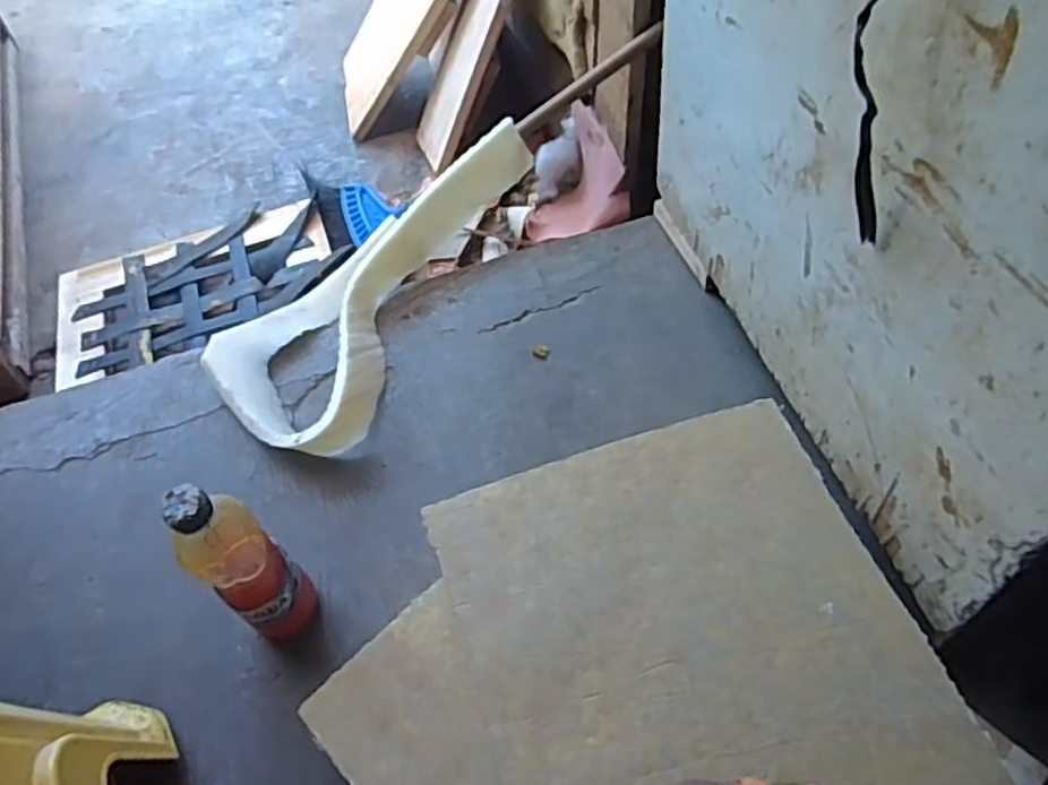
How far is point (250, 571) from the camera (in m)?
0.604
